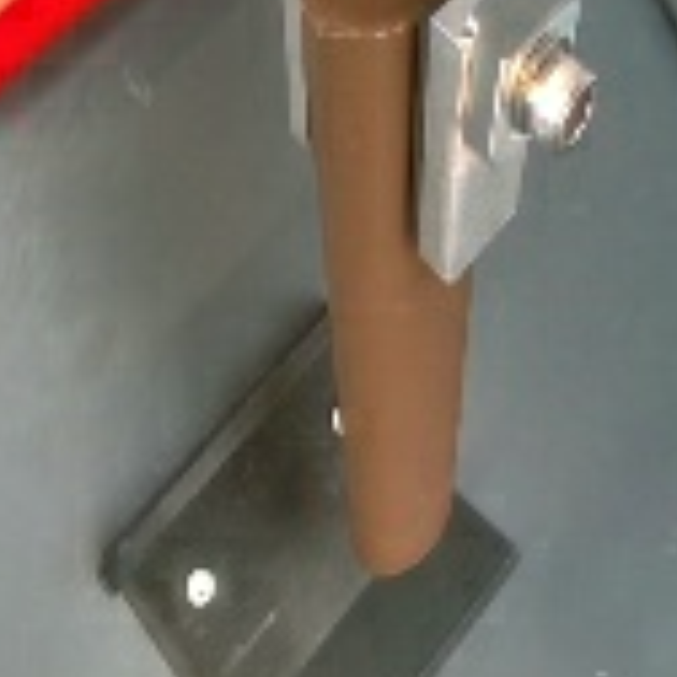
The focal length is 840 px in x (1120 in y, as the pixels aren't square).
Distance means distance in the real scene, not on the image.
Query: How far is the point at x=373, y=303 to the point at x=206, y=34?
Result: It's about 8.7 inches.
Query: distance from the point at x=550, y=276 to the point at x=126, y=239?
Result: Roughly 7.5 inches.
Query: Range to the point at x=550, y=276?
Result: It's 15.2 inches away.
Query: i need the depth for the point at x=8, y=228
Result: About 12.8 inches from the camera.
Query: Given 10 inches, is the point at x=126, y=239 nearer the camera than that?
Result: No.
